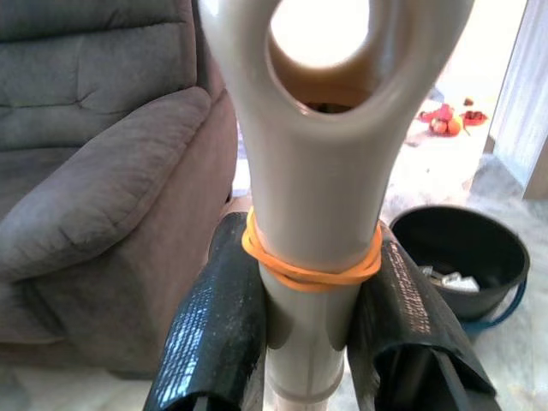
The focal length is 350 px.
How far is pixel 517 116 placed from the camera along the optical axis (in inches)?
53.09

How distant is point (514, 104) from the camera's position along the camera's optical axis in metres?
1.376

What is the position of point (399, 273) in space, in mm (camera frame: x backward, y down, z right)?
(-72, 14, 25)

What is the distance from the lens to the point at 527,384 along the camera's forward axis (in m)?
0.797

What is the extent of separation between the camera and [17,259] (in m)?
0.569

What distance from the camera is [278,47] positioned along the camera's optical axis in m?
0.064

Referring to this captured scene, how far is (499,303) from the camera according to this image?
29.75 inches

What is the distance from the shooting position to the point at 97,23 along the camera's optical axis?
3.058 ft

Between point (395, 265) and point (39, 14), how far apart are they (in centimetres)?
118.9

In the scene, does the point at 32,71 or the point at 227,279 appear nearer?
the point at 227,279

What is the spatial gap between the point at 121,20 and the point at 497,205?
4.558ft

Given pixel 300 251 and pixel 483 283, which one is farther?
pixel 483 283

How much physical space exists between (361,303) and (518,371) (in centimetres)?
99.8

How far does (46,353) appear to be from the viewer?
84.0 centimetres

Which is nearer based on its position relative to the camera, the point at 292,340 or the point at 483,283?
the point at 292,340

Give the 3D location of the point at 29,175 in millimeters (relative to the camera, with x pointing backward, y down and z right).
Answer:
(-915, -77, -651)

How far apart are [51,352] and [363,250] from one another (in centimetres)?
100.6
